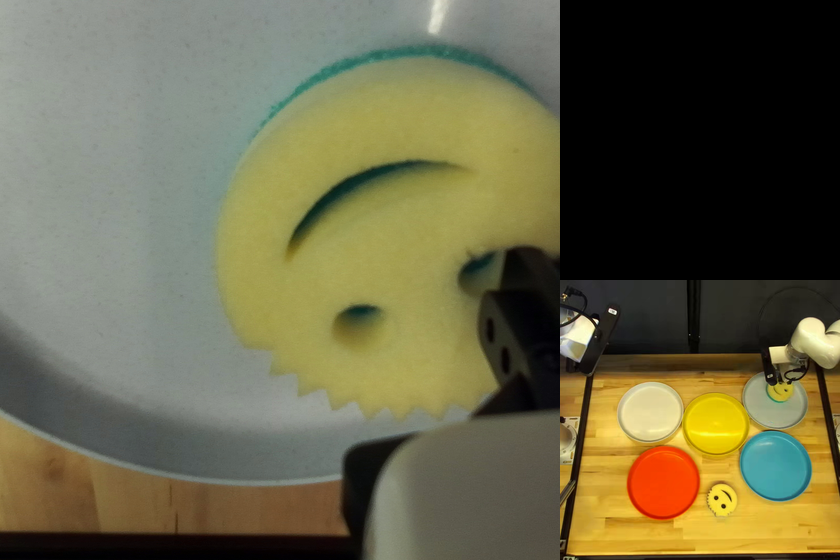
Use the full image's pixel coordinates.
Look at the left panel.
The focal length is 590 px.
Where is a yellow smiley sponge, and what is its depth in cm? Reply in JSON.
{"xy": [398, 223], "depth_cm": 14.3}
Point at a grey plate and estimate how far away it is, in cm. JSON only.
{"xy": [54, 200], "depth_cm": 18.1}
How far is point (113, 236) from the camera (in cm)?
18.7
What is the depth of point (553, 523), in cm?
6.5
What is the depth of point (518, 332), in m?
0.13
